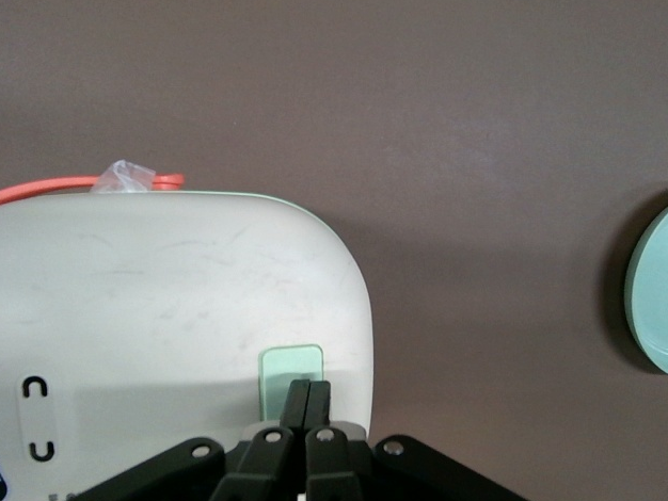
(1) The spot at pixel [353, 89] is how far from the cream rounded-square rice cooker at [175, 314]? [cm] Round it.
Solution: 25 centimeters
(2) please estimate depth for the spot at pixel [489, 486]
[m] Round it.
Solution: 0.09 meters
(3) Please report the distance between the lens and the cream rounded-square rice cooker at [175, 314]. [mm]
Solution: 155 millimeters
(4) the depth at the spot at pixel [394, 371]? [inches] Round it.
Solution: 15 inches
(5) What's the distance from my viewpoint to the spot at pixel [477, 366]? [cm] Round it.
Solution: 38 centimeters
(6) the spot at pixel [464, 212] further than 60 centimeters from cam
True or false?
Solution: False
